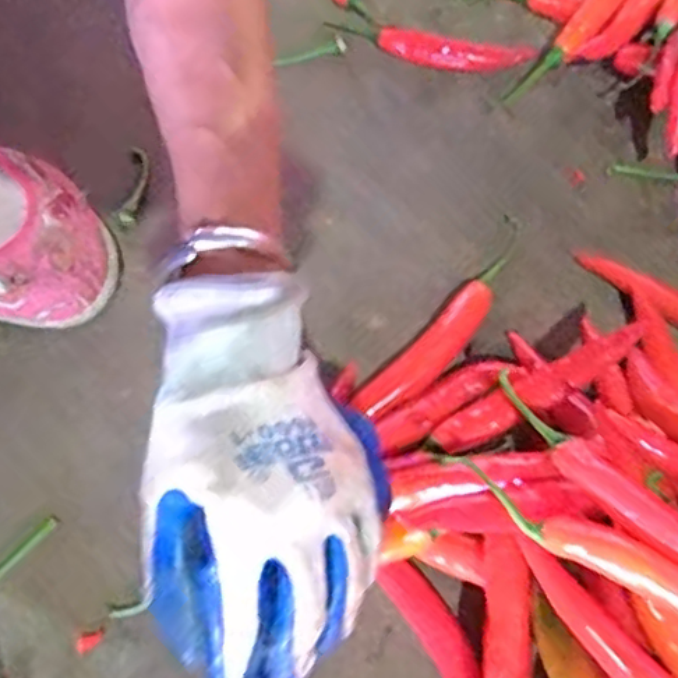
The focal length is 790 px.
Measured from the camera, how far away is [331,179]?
19.56 inches

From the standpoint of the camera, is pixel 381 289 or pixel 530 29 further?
pixel 530 29

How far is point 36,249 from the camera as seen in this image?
459 mm

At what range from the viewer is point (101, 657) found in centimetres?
40.9

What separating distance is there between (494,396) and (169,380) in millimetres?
179

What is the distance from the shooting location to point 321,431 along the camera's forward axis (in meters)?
0.31

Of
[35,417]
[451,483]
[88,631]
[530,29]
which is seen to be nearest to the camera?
[451,483]

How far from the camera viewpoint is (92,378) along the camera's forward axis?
46.7 centimetres

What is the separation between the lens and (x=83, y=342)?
47.4 cm

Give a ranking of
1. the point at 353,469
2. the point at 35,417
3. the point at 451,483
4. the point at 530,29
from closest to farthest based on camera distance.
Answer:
the point at 353,469
the point at 451,483
the point at 35,417
the point at 530,29

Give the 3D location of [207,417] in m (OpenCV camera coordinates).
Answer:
(-0.049, 0.029, 0.298)

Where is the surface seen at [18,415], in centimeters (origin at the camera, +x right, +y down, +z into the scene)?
(-18.1, 4.3, 46.0)

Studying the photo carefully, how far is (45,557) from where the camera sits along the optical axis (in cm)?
43.0

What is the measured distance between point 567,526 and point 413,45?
13.40 inches

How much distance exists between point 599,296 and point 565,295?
1.9cm

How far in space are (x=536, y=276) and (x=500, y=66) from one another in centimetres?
15.4

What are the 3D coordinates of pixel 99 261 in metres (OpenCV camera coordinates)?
(-0.139, -0.045, 0.465)

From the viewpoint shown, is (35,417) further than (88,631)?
Yes

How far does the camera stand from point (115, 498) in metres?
0.44

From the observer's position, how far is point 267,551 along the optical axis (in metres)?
0.28

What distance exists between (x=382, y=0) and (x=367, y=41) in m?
0.04

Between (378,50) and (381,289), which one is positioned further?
(378,50)

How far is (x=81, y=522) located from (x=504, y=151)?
33.2 centimetres
